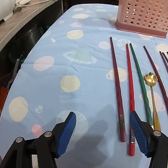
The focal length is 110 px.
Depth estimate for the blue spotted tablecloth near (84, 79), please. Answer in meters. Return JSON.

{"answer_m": 0.188}

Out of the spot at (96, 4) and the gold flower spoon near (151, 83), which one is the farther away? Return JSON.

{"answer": "spot at (96, 4)"}

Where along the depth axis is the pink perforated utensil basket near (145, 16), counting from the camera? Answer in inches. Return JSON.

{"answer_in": 8.8}

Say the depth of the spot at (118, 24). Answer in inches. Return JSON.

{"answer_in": 10.7}

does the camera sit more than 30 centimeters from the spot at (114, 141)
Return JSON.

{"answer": false}

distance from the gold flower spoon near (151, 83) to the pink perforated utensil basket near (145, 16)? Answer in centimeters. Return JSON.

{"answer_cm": 20.3}

